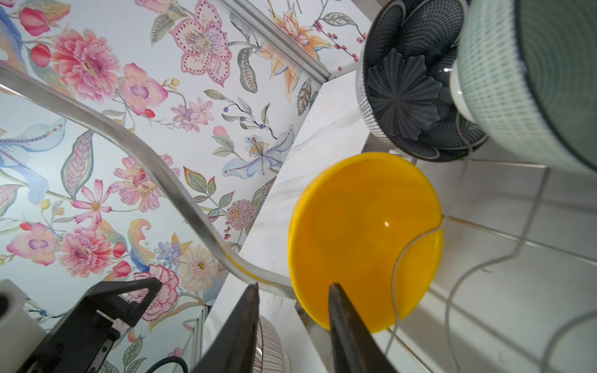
With x growing to the right, is centre_x minus the pale mint bowl at pixel (517,81)'s x less than zero? Answer: Yes.
If only the right half of the picture were kept, would the part of the dark navy flower bowl at pixel (403,96) be cropped out? Answer: No.
Was the camera aimed too far right to have the pale mint bowl at pixel (517,81) centred? Answer: No.
